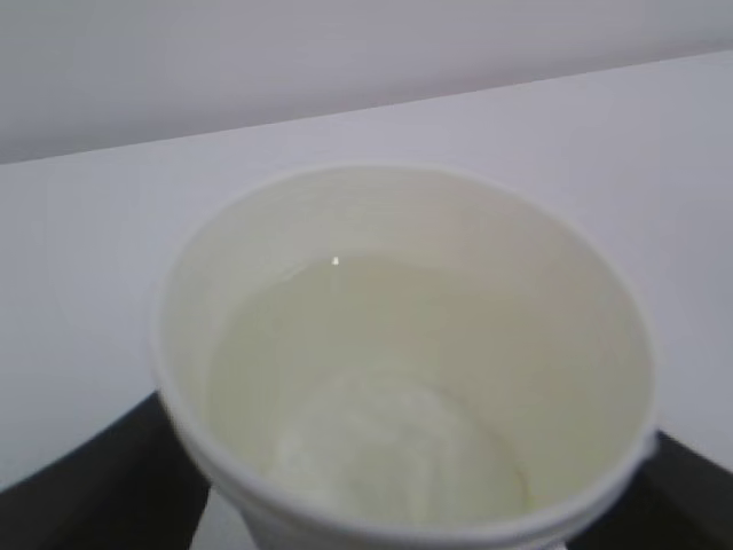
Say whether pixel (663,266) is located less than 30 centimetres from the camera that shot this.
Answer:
Yes.
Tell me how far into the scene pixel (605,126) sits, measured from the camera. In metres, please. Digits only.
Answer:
0.321
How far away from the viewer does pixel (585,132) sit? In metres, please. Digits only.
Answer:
0.316
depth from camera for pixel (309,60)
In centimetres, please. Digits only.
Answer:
34.5
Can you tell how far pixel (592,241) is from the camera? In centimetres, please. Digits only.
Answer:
23.6
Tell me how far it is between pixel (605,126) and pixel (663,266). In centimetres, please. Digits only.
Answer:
12.6
